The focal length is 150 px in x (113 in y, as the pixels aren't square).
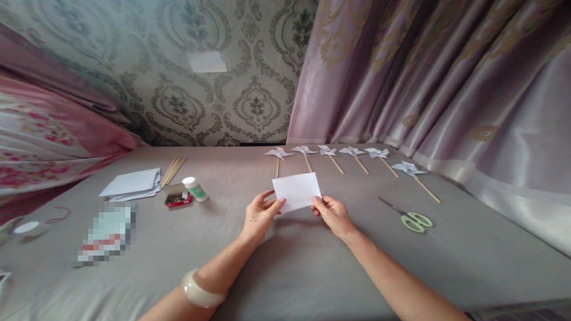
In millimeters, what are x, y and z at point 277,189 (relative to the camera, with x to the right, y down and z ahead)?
(-17, 88, 341)

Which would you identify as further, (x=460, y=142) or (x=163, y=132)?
(x=163, y=132)

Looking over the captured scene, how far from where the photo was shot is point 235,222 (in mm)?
350

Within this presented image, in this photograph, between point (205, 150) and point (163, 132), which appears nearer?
point (205, 150)

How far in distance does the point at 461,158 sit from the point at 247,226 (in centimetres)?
79.6

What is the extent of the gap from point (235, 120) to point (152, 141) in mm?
518

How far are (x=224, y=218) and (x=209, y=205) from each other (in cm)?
7.4

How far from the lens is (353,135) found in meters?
0.792

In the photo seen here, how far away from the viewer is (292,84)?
0.664m

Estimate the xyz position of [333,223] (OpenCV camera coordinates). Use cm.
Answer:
(9.6, 16.8, 29.4)

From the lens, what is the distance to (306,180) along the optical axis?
347 millimetres

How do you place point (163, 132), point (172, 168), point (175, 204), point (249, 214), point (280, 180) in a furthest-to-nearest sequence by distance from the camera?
point (163, 132) → point (172, 168) → point (175, 204) → point (280, 180) → point (249, 214)

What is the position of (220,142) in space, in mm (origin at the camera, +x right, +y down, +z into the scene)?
(-370, -133, 869)

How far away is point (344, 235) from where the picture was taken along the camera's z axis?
0.280m

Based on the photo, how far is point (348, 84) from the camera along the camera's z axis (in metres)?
0.644

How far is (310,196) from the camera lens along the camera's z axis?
1.140ft

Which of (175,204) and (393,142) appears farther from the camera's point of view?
(393,142)

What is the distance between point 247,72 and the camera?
2.035ft

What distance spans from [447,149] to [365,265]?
2.052ft

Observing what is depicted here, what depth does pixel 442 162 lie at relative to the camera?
0.595 metres

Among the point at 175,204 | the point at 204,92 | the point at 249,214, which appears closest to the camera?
the point at 249,214

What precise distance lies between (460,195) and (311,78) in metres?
0.717

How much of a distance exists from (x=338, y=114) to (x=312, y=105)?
0.580ft
